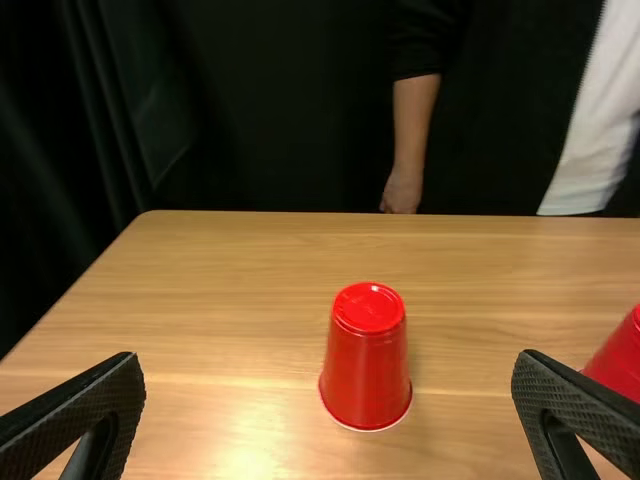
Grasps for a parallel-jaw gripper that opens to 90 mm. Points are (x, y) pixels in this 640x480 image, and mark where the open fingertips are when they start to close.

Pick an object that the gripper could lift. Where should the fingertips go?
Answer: [[316, 335], [416, 343]]

